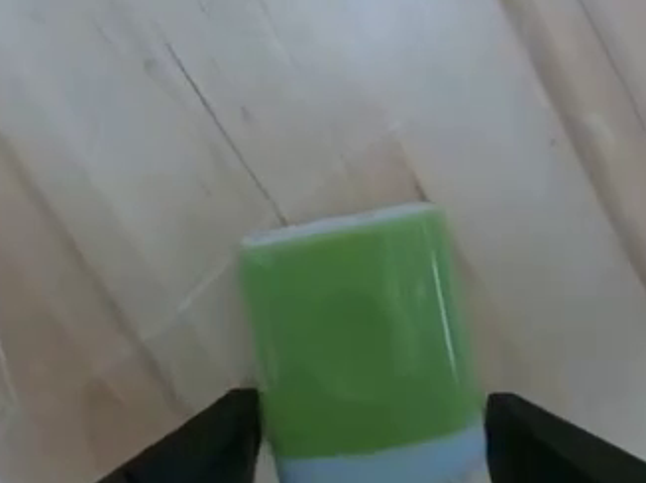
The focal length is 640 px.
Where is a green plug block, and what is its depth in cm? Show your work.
Location: (347, 282)
Edges: (259, 375), (466, 337)
Size in pixels = sqrt((466 - 259)**2 + (375 - 337)**2) = 210 px
Physical size ~ 3.0 cm
Distance = focal length * physical size / size in pixels = 640 * 3.0 / 210 = 9.1 cm
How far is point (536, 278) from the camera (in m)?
0.103
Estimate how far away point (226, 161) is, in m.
0.098
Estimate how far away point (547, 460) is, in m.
0.082
